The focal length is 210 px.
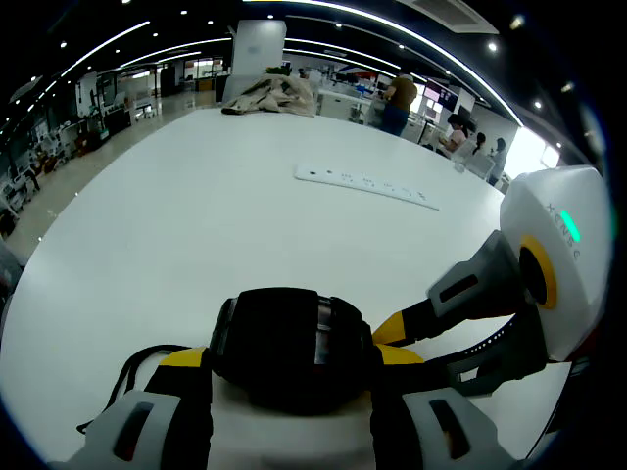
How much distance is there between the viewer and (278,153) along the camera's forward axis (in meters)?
0.380

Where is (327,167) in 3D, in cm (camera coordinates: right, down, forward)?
(5.1, -15.1, 36.4)

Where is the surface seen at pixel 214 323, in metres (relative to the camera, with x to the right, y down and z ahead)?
(-0.069, 0.060, 0.149)

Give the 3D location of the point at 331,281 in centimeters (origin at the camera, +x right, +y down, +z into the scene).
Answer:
(3.0, 3.1, 19.5)

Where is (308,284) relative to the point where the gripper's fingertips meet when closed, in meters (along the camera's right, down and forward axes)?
(0.004, -0.026, 0.074)

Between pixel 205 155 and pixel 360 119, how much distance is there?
3095 millimetres

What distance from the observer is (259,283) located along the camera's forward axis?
18.1 centimetres

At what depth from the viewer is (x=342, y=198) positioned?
0.300m

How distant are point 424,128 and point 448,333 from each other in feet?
12.061

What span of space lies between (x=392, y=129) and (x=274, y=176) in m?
2.822

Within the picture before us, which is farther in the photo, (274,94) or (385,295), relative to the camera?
(274,94)

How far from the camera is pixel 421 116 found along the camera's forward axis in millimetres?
2491

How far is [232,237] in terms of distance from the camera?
0.213 meters

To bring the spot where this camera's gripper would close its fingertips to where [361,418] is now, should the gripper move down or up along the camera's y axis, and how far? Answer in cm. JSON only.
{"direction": "down", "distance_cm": 6.9}

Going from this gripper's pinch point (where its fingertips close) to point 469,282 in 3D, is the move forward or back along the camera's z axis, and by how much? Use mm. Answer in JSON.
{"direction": "back", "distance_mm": 22}

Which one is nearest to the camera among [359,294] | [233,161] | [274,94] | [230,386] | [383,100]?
[230,386]

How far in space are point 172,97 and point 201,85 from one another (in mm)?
844

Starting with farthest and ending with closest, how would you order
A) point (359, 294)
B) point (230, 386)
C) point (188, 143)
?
1. point (188, 143)
2. point (359, 294)
3. point (230, 386)

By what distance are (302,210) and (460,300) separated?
0.209m

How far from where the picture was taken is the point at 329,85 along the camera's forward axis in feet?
12.511

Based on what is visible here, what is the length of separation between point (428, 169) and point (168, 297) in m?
0.707

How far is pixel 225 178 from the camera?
0.289 metres

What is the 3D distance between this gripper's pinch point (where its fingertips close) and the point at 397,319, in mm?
65

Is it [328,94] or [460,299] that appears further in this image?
[328,94]

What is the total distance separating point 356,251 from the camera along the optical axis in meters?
0.228

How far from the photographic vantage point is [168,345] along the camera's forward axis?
12.1 cm

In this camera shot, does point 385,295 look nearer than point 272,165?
Yes
